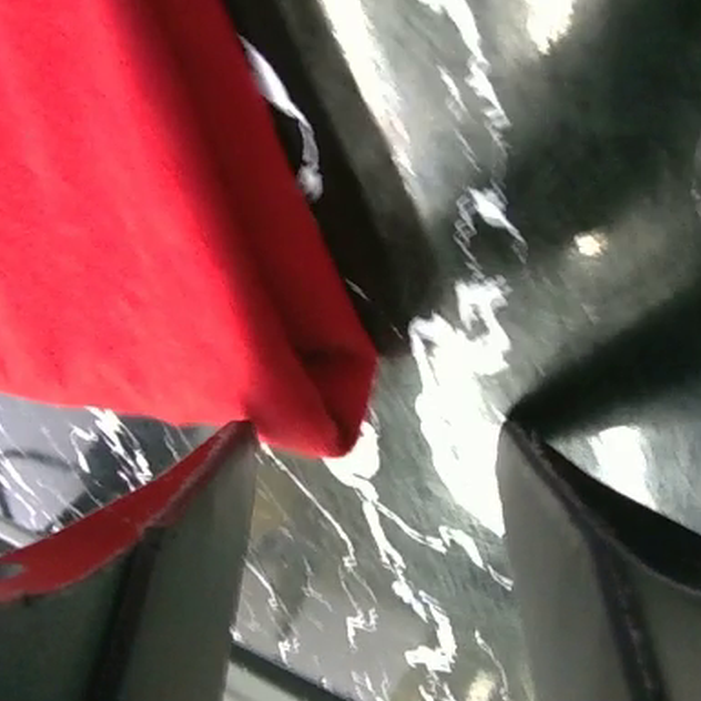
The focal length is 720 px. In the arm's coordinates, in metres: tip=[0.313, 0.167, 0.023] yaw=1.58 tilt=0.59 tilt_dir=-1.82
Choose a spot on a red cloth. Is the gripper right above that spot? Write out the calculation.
Red cloth: at (50, 199)
Spot straight below the gripper: (411, 391)
Offset right in the picture ≈ -0.079 m
Offset up in the picture ≈ 0.036 m
Picture right, in the arm's axes = (cos(yaw), sin(yaw)) = (cos(1.58), sin(1.58)) = (-0.009, 1.000)
Picture up, in the arm's axes = (-sin(yaw), cos(yaw)) = (-1.000, -0.009)
Move = offset right · picture right + offset up · picture up = -0.079 · (-0.009, 1.000) + 0.036 · (-1.000, -0.009) = (-0.035, -0.079) m
New position = tip + move = (0.313, 0.167) + (-0.035, -0.079) = (0.278, 0.088) m
Length of the move = √((-0.035)² + (-0.079)²) = 0.086 m
Lined up (within 0.02 m)? 0.086 ≥ 0.02, so no
